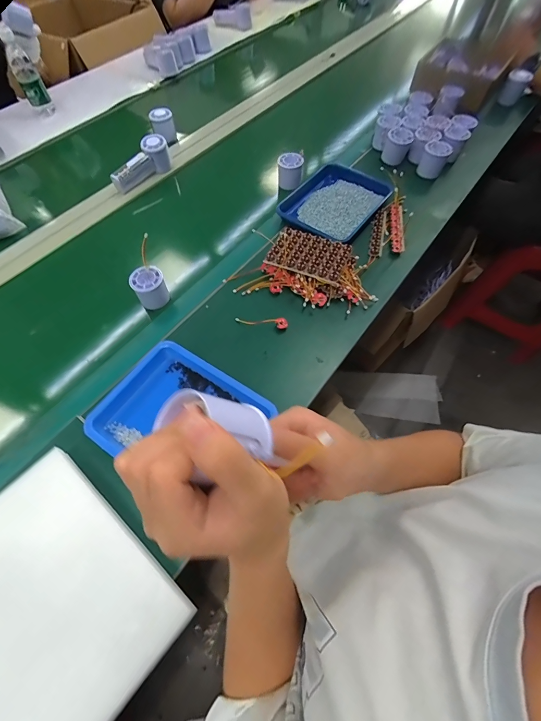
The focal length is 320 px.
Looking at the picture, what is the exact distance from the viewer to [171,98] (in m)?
1.095

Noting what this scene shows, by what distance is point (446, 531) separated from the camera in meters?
0.235

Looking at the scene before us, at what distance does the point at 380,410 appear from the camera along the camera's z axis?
127.3cm

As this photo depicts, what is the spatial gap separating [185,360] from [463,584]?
398 millimetres

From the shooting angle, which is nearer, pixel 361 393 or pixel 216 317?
pixel 216 317

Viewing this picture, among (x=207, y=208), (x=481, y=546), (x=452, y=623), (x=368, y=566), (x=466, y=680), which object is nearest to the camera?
(x=466, y=680)

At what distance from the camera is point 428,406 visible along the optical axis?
49.89 inches

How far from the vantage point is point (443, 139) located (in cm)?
72.5

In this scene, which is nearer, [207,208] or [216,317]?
[216,317]

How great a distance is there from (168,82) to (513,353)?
1.650 m

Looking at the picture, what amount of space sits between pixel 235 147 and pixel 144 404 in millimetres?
1725

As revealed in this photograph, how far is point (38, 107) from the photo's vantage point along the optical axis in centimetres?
89.1

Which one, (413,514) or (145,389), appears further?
(145,389)

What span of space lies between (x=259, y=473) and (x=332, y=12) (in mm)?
2168

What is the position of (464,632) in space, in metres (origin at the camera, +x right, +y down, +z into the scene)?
(0.100, 0.142, 0.169)

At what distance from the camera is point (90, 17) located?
1.430 metres

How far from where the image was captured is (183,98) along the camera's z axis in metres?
1.135

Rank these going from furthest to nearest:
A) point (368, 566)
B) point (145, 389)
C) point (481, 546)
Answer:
1. point (145, 389)
2. point (368, 566)
3. point (481, 546)

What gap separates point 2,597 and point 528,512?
1.683ft

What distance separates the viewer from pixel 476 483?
28.7 cm

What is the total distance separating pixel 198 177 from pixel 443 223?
156.0 centimetres

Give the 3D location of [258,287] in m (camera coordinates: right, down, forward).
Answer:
(-0.024, -0.130, 0.564)

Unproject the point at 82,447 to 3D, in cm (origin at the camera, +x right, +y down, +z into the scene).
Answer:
(-25.7, 11.8, 41.8)
